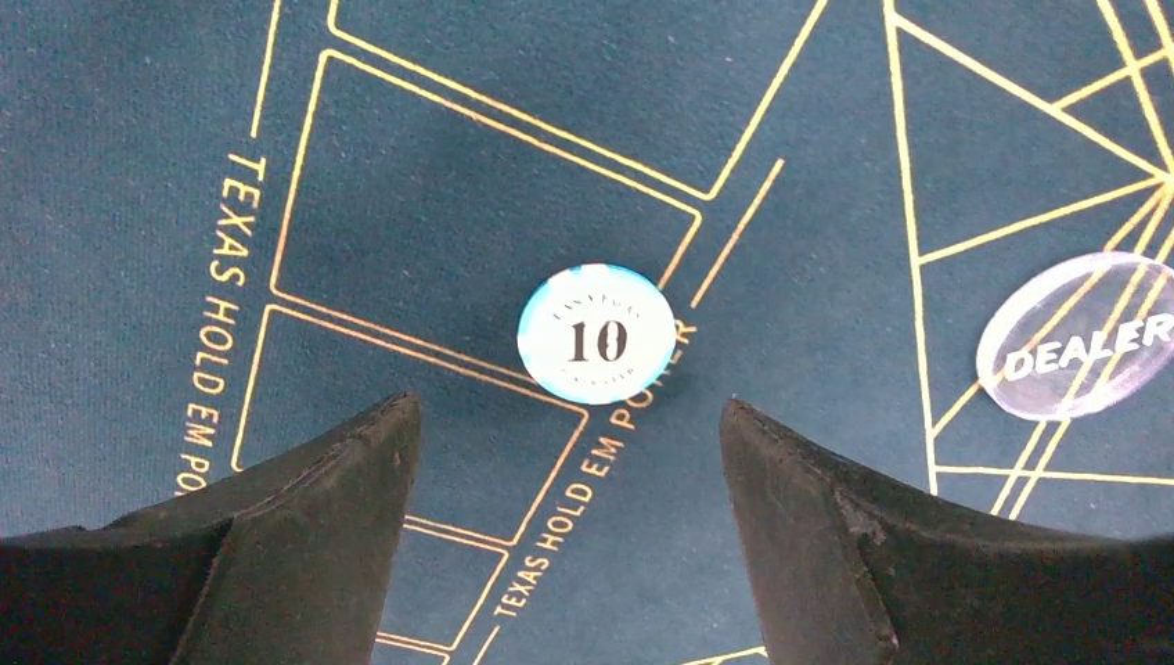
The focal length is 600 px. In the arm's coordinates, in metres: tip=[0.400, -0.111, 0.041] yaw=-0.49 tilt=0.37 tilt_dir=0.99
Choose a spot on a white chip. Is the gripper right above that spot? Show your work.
White chip: at (597, 326)
Going straight down, the gripper lands at: (565, 383)
Offset right in the image ~ 0.009 m
Offset up in the image ~ 0.017 m
Image right, in the arm's axes = (cos(yaw), sin(yaw)) = (cos(-0.49), sin(-0.49)) = (0.882, -0.471)
Image up, in the arm's axes = (-sin(yaw), cos(yaw)) = (0.471, 0.882)
Move = offset right * image right + offset up * image up = 0.009 * (0.882, -0.471) + 0.017 * (0.471, 0.882) = (0.016, 0.011) m
Goal = tip + move = (0.400, -0.111) + (0.016, 0.011) = (0.416, -0.100) m
Length of the move = sqrt(0.016**2 + 0.011**2) = 0.019 m
Lined up (within 0.02 m)? 0.019 < 0.02, so yes
